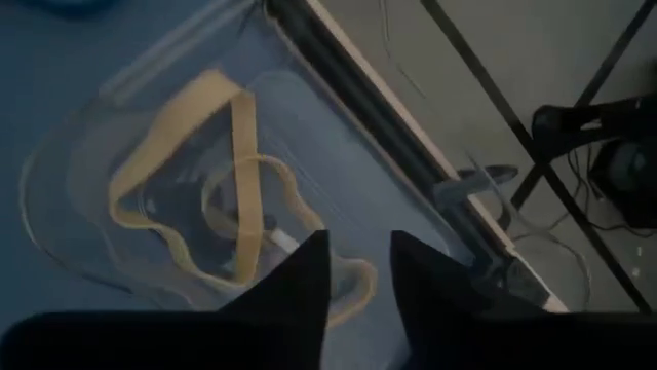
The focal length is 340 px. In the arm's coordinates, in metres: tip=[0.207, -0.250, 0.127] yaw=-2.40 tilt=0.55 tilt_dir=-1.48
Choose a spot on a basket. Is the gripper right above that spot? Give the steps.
Basket: pixel (71, 154)
Going straight down, the gripper lands at: (280, 225)
Error right in the image ≈ -0.124 m
Error up in the image ≈ 0.042 m
Image right, in the arm's axes = (cos(yaw), sin(yaw)) = (cos(-2.40), sin(-2.40)) = (-0.737, -0.675)
Image up, in the arm's axes = (-sin(yaw), cos(yaw)) = (0.675, -0.737)
Move = error right · image right + error up · image up = -0.124 · (-0.737, -0.675) + 0.042 · (0.675, -0.737) = (0.120, 0.053) m
Target = tip + move = (0.207, -0.250) + (0.120, 0.053) = (0.327, -0.197) m
Distance to move = √(0.120² + 0.053²) = 0.131 m
Lined up (within 0.02 m)? 0.131 ≥ 0.02, so no
